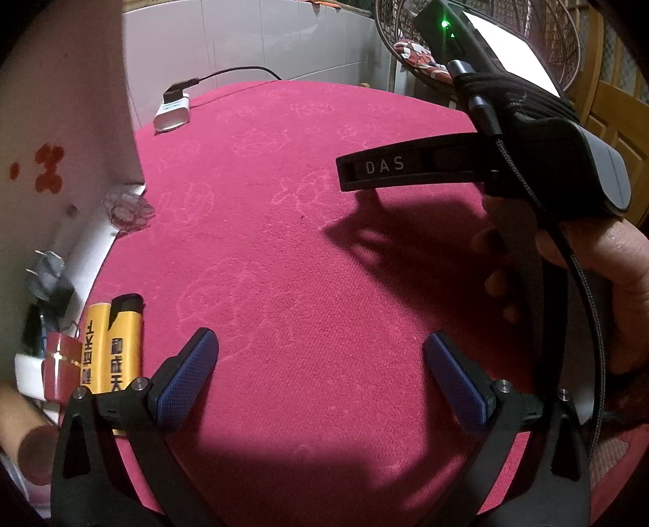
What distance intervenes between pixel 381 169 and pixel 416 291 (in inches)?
2.61

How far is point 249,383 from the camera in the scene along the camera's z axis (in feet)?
0.331

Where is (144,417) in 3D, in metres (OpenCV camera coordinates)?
(-0.051, 0.044, 0.048)

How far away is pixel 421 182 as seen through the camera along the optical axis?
0.314ft

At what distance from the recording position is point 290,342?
4.45 inches

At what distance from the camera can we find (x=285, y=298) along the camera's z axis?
12.7 centimetres

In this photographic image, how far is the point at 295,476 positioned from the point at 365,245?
5.02 inches

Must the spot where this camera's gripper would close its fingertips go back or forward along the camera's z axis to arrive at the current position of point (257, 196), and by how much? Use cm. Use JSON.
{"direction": "forward", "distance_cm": 4.3}

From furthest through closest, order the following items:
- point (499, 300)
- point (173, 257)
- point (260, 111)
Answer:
point (260, 111) > point (173, 257) > point (499, 300)

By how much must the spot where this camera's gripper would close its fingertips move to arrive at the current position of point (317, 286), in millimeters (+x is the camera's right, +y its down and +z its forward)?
(-2, -23, 0)

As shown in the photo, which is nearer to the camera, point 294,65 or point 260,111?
point 260,111

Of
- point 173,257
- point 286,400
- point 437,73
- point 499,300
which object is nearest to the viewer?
point 286,400

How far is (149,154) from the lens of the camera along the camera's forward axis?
0.235 m

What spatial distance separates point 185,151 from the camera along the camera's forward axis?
22.8cm

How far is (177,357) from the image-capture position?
3.14 inches

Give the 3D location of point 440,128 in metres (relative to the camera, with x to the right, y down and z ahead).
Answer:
(0.154, -0.176, 0.260)

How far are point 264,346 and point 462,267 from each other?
0.122 metres

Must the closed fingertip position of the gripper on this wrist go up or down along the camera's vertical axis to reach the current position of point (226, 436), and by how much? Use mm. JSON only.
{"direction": "down", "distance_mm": 41}

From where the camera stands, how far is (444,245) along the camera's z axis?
14.7 centimetres

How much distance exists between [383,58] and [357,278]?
1990 mm

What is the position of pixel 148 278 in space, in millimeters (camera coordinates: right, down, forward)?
(-110, 9, 132)

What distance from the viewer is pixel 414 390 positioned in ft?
0.321

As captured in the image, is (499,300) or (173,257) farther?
(173,257)

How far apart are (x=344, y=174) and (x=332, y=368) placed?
0.095 metres

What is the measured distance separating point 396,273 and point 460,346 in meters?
0.054

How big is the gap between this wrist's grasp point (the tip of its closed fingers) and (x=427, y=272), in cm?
6.9

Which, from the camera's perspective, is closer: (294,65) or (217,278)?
(217,278)
